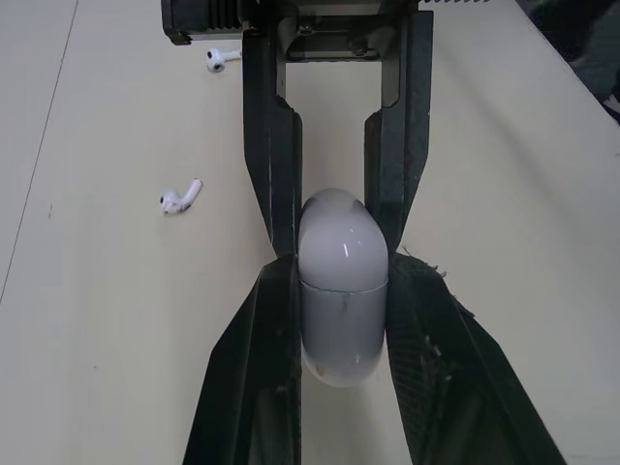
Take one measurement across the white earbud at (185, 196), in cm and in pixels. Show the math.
Actual size ≈ 2.7 cm
Edge pixels: (161, 207), (200, 190)
Size in the image = √((200 - 161)² + (207 - 190)²) = 43 px
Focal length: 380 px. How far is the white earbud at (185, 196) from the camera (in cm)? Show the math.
Distance = focal length × actual size / size in the image = 380 × 2.7 / 43 = 23.9 cm
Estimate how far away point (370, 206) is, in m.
0.104
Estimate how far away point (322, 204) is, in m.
0.094
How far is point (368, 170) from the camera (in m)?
0.107
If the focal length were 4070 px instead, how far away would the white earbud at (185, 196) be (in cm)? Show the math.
Distance = focal length × actual size / size in the image = 4070 × 2.7 / 43 = 255.6 cm
